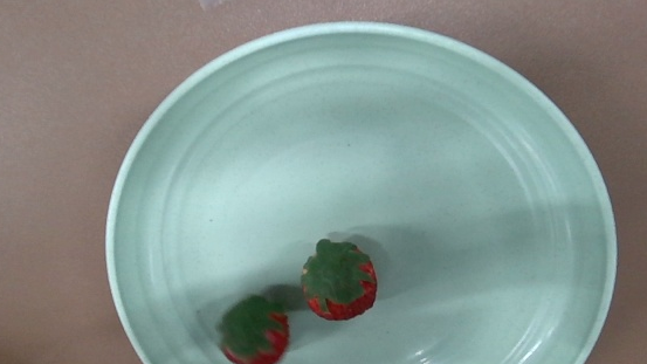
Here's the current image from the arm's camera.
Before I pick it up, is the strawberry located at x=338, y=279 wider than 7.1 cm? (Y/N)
N
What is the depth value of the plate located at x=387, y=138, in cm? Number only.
17.8
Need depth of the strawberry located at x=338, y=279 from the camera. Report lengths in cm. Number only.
17.3
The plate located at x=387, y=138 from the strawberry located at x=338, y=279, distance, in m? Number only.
0.058
